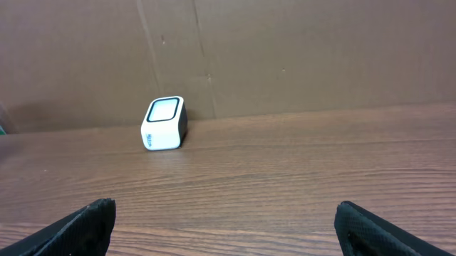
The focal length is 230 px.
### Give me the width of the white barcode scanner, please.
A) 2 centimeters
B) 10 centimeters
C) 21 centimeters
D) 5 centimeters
B)

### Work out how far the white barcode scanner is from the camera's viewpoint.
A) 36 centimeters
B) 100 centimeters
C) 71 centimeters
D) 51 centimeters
D)

